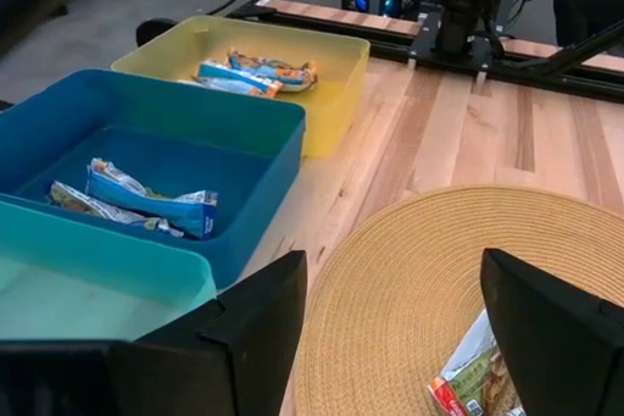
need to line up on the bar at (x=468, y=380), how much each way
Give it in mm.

right 56; down 131

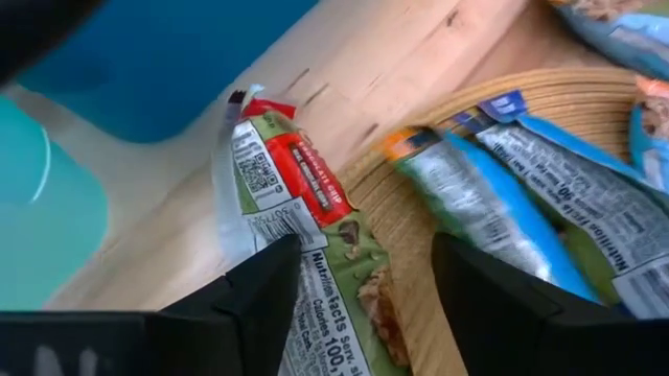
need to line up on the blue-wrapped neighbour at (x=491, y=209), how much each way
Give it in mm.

right 38; up 14

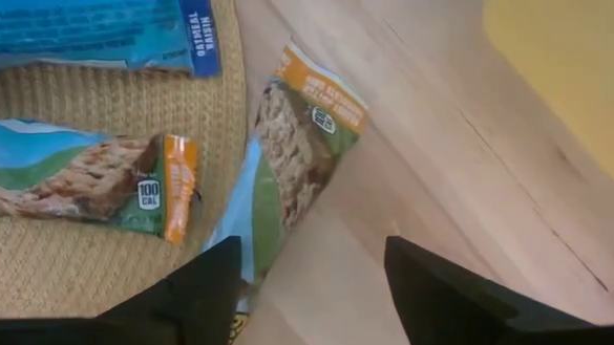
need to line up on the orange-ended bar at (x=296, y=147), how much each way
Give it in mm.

left 6; up 30

